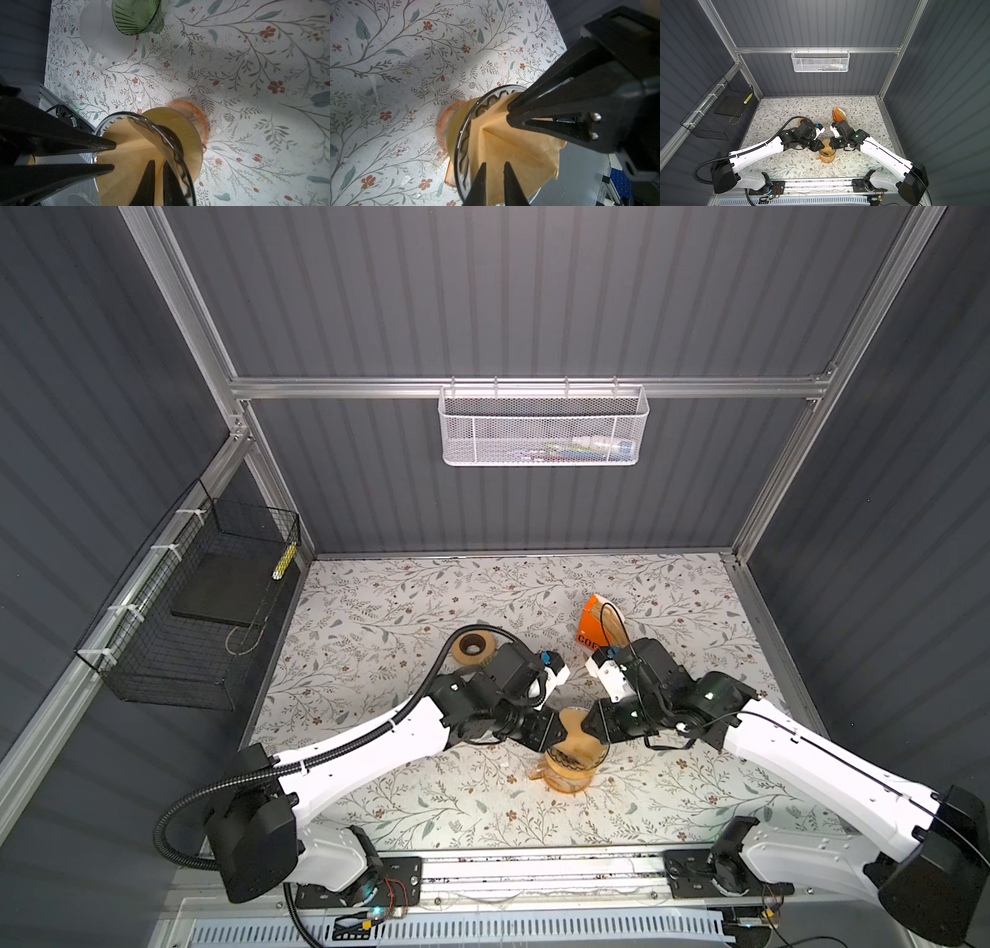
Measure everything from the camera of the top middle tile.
[request] How far is the tan paper filter at (517, 151) from me, looking through this camera?
[reply] 137 mm
[request] What is the distance between the camera and pixel (575, 73)?
[reply] 85 mm
[request] Is the camera closer to pixel (561, 24) than to pixel (473, 85)?
[reply] No
[request] Which is nearer to us in this shot, pixel (501, 97) or pixel (413, 192)?
[reply] Pixel (501, 97)
[request] If you measured from the camera, would pixel (484, 55) or pixel (357, 46) be closer?
[reply] Pixel (357, 46)
